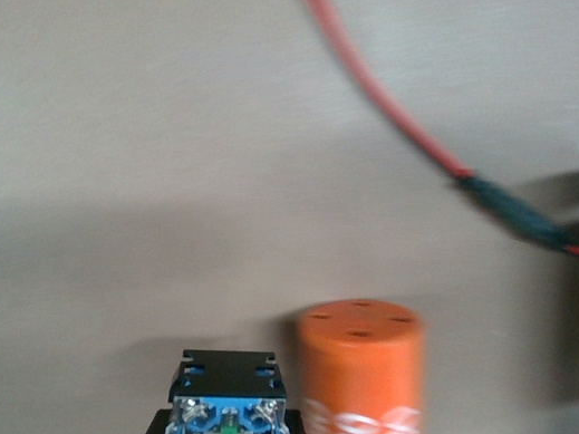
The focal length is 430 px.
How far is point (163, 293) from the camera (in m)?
0.18
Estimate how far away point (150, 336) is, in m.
0.18
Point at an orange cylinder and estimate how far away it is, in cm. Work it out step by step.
Location: (363, 383)
Edges: (301, 394), (421, 386)
Span in the image = √((421 - 301)² + (394 - 386)²) = 120 px
Actual span ≈ 4.6 cm
Depth = focal length · actual span / span in the image = 430 · 4.6 / 120 = 16.5 cm
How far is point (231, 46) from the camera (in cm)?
15.5
